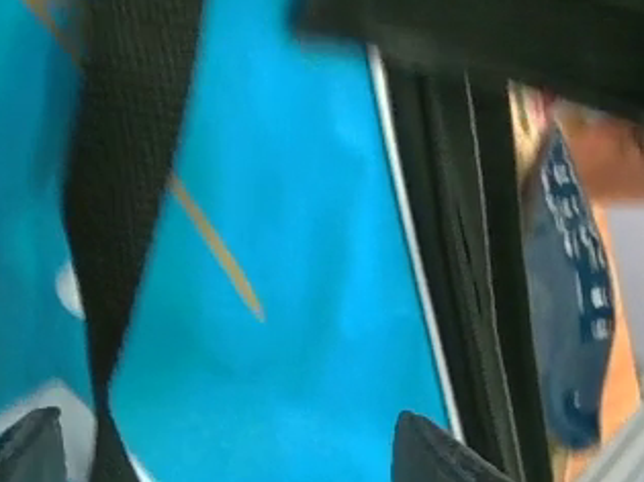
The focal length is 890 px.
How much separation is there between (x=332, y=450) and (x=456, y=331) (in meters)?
0.041

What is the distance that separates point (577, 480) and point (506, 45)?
21.66 inches

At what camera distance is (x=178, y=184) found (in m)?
0.162

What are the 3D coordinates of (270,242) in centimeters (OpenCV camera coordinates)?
(-1.0, 0.0, 17.3)

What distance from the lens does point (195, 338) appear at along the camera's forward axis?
0.610ft

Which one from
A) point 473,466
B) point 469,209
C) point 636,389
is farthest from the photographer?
point 636,389

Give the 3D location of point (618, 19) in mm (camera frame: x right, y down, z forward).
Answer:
(50, -37, 159)

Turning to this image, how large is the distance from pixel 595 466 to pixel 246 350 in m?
0.555

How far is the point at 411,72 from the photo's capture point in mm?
163

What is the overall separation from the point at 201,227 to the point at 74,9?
4.8 centimetres

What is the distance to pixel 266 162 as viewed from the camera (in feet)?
0.536

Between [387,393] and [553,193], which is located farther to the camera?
[553,193]

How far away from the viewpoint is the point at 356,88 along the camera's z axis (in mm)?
161

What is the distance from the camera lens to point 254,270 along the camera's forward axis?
0.177 metres

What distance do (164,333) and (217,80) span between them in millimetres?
58

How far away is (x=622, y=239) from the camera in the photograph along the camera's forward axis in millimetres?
820

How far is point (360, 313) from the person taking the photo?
0.613 ft

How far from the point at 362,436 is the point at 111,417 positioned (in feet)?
0.190

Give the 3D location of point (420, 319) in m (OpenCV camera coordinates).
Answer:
(0.020, 0.017, 0.191)

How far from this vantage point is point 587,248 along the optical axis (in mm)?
638

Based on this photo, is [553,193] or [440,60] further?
[553,193]

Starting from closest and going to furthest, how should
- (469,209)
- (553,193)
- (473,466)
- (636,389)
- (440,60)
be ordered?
(473,466) < (440,60) < (469,209) < (553,193) < (636,389)

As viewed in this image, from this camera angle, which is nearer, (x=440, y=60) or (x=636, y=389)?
(x=440, y=60)
